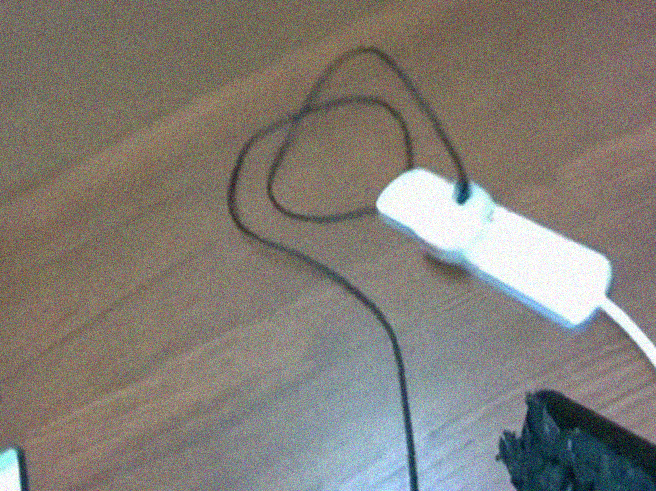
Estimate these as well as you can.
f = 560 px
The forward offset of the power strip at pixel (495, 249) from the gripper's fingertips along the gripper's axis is 35.0 cm.
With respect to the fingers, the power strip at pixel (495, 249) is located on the right.
